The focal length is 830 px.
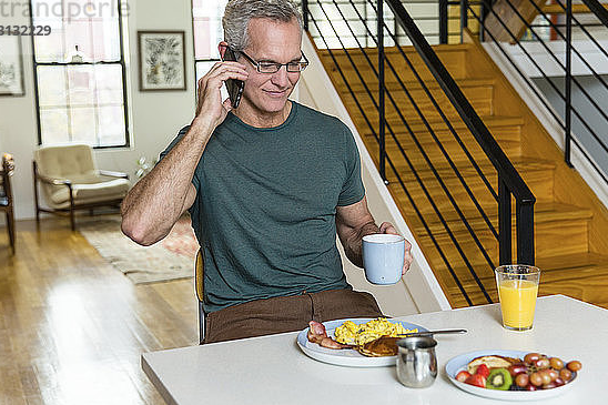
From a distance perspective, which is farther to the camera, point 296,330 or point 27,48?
point 27,48

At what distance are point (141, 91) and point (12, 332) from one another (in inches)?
203

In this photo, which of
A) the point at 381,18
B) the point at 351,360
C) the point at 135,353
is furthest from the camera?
the point at 135,353

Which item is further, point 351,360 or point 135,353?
point 135,353

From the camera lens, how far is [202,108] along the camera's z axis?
74.8 inches

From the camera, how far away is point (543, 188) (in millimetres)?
3690

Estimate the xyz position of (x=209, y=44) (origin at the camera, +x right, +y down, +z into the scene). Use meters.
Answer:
(-1.13, -1.87, 9.85)

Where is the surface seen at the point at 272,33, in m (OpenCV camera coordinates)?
(-0.08, -0.41, 2.02)

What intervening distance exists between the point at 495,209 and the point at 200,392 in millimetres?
2450

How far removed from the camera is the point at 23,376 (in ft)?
12.4

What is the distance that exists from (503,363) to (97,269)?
5343 mm

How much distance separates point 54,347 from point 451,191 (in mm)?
2182

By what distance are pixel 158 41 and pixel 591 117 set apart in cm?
557

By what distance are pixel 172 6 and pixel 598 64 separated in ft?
19.7

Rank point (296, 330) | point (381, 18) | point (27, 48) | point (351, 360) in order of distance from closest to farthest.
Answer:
point (351, 360) < point (296, 330) < point (381, 18) < point (27, 48)

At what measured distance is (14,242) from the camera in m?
7.22

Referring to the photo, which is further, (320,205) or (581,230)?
(581,230)

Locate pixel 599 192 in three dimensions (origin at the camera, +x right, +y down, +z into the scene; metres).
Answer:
(1.24, -0.04, 3.49)

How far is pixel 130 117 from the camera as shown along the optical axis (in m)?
9.37

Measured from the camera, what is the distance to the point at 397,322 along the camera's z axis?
1.61 meters

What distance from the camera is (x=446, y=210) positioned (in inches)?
137

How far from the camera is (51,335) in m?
4.49

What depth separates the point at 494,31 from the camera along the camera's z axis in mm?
4366
